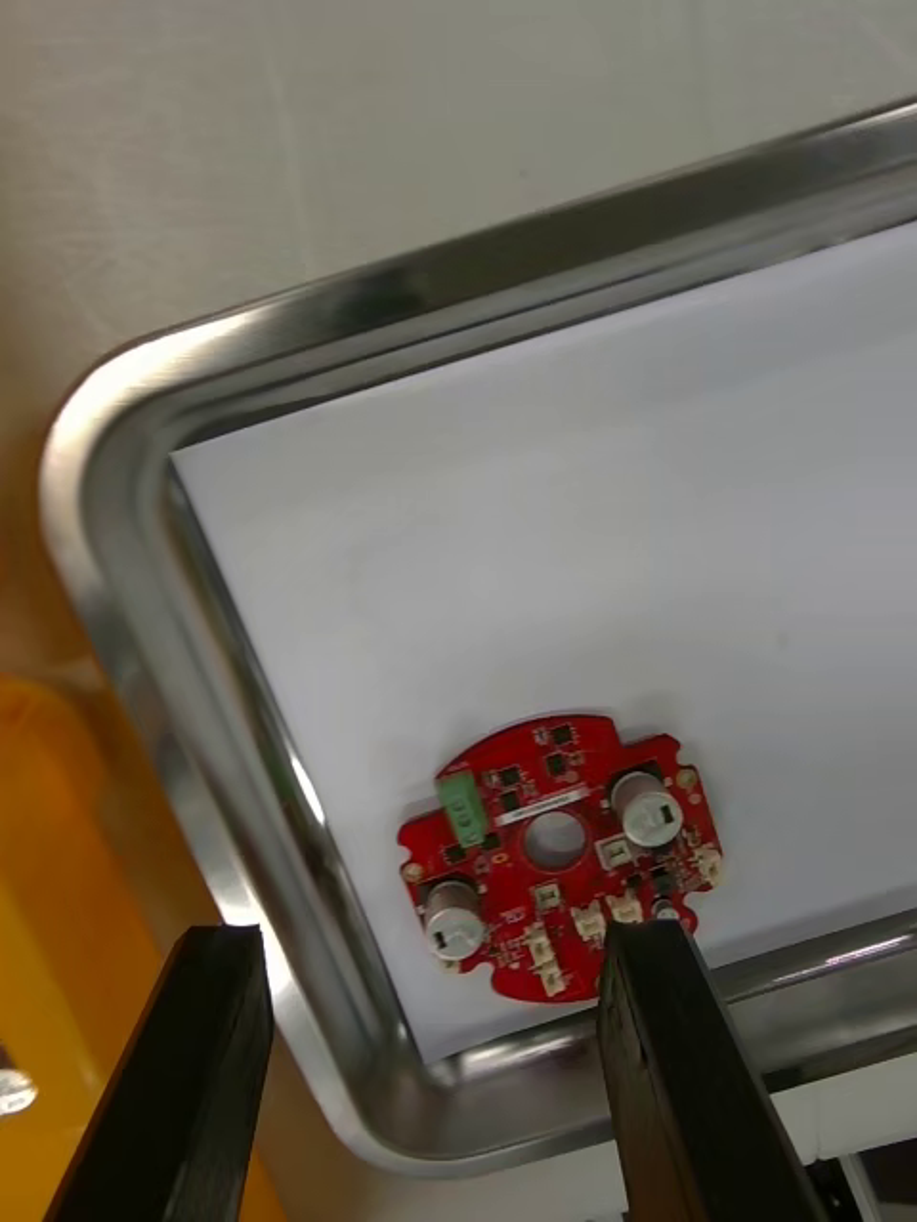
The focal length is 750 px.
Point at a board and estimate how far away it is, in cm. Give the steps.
Pixel: (516, 783)
Opposite edges: (430, 940), (694, 765)
Apparent span = sqrt((694 - 430)^2 + (940 - 765)^2) = 317 px
Physical span ≈ 9.0 cm
Depth = focal length * physical span / apparent span = 750 * 9.0 / 317 = 21.3 cm
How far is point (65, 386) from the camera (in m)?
0.177
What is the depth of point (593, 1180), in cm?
28.0
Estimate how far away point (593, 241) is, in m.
0.149
